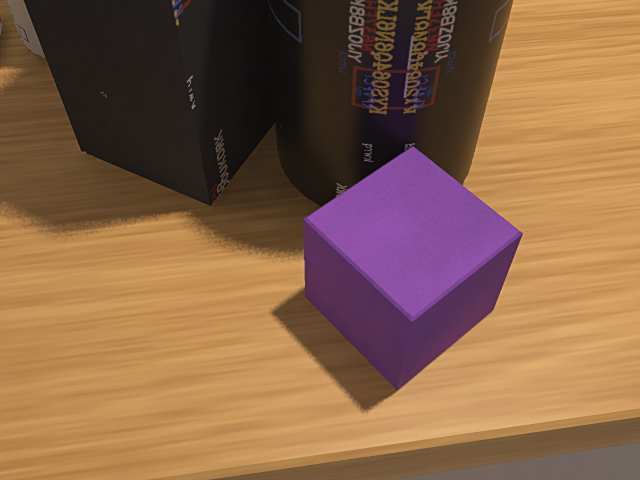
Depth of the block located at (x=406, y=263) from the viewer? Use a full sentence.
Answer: From the lens, the block located at (x=406, y=263) is about 20.3cm away.
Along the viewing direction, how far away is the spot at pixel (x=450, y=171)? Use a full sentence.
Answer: From the viewpoint of this photo, the spot at pixel (x=450, y=171) is 25.3cm away.
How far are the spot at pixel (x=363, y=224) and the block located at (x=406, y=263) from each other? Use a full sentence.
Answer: The Euclidean distance from the spot at pixel (x=363, y=224) to the block located at (x=406, y=263) measures 1.8cm.
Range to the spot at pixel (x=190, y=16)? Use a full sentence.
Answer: The depth of the spot at pixel (x=190, y=16) is 21.0cm.
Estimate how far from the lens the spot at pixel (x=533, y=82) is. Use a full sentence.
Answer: From the lens, the spot at pixel (x=533, y=82) is about 31.3cm away.
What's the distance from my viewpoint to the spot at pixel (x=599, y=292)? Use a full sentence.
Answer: The spot at pixel (x=599, y=292) sits 25.1cm from the camera.
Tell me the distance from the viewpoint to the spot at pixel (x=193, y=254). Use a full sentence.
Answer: Seen from the camera, the spot at pixel (x=193, y=254) lies at a depth of 26.0cm.
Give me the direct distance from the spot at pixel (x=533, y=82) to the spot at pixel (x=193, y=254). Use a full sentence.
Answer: The distance from the spot at pixel (x=533, y=82) to the spot at pixel (x=193, y=254) is 16.4cm.
